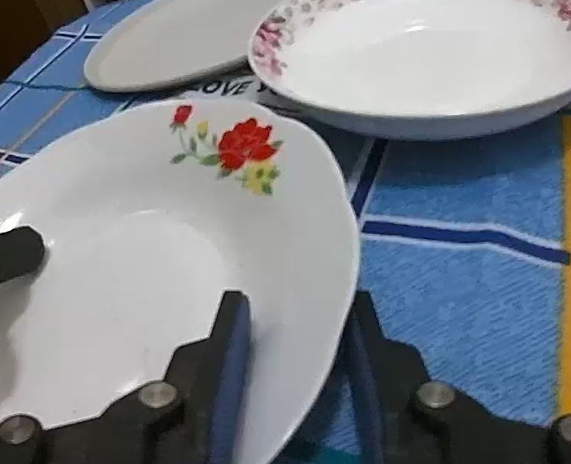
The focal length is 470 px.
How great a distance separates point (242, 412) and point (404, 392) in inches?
1.44

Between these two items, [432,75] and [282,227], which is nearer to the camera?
[282,227]

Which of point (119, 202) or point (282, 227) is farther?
point (119, 202)

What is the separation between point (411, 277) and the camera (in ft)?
0.46

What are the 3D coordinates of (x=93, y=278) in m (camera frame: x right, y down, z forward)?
(-0.073, 0.019, 0.168)

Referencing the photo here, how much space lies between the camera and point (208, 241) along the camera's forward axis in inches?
6.50

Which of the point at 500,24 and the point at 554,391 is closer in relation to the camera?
the point at 554,391

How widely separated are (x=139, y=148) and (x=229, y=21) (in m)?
0.17

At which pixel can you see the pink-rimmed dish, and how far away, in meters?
[429, 47], 0.221 meters

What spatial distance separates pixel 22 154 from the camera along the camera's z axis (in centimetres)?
26.5

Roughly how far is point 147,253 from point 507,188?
0.13 m

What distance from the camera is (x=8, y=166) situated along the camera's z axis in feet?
0.86

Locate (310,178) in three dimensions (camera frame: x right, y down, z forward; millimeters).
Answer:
(7, -16, 140)

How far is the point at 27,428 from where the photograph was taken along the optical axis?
0.07m

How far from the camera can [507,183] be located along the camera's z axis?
6.05 inches

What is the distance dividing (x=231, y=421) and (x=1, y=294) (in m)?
0.13

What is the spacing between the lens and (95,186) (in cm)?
19.1

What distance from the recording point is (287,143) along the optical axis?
0.15 m
